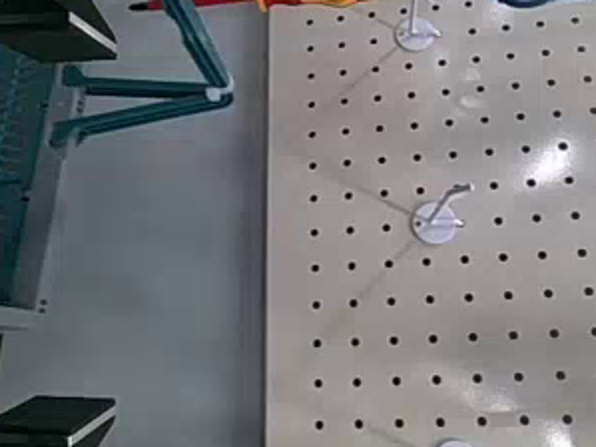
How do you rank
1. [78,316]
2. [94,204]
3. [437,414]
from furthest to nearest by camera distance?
[94,204] → [78,316] → [437,414]

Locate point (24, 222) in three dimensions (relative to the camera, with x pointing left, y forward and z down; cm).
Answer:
(16.7, 27.7, 0.0)

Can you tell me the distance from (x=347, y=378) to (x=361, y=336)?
3.2cm

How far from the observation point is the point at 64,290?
1.358ft

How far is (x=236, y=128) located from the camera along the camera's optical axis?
1.387ft

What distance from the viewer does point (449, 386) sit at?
0.299m

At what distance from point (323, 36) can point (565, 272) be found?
286 millimetres

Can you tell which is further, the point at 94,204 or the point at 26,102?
the point at 94,204

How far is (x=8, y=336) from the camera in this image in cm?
41.2

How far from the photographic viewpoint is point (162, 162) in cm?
42.9

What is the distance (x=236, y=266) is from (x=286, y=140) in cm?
11.9

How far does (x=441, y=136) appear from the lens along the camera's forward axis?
0.349 meters

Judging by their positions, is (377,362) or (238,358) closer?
(377,362)

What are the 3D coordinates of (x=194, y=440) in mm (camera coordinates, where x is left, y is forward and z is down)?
(84, 354, 177)

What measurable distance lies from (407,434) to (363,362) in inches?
2.27

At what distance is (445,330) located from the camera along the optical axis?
309 millimetres

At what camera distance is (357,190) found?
1.153 ft

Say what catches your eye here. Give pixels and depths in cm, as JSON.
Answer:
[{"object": "crate wall", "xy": [8, 168], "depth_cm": 29.7}]
